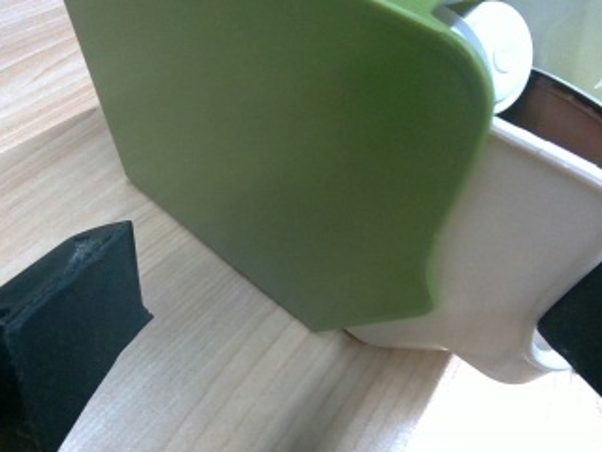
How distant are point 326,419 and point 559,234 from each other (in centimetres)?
11.3

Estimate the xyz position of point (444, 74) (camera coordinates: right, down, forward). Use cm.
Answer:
(2.3, -2.4, 6.6)

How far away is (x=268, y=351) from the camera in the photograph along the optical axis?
0.161m

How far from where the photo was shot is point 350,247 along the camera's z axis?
11.2 centimetres

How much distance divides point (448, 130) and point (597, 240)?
2.9cm

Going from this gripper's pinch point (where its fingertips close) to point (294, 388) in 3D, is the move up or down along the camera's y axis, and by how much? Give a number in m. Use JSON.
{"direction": "down", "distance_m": 0.054}

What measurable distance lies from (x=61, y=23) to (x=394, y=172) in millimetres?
296

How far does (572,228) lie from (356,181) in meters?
0.044

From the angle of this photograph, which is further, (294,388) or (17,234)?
(17,234)

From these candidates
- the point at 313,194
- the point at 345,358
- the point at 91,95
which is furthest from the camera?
the point at 91,95

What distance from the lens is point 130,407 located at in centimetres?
14.5

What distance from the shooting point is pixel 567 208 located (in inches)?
2.49

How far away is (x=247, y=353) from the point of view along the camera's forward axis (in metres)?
0.160

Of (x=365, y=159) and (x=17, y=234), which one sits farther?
(x=17, y=234)

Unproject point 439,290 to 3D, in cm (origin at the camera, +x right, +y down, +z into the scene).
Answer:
(3.1, 1.5, 9.3)

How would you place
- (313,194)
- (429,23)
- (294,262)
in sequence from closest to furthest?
(429,23) < (313,194) < (294,262)

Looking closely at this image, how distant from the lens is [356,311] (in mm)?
133

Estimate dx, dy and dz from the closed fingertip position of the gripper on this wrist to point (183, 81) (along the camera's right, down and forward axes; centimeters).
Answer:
(-4.2, -4.9, 0.3)

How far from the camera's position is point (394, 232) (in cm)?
9.7

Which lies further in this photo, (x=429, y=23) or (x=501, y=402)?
(x=501, y=402)

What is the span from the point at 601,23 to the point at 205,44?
0.479 ft

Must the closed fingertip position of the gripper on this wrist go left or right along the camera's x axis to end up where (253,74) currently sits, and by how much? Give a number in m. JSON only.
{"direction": "left", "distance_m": 0.020}

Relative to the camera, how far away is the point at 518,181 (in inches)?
2.55

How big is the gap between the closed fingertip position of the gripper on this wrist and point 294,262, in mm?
29

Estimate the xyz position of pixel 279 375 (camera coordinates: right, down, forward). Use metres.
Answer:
(-0.008, 0.057, 0.156)

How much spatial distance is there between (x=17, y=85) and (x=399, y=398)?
266 millimetres

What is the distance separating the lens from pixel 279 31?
83 mm
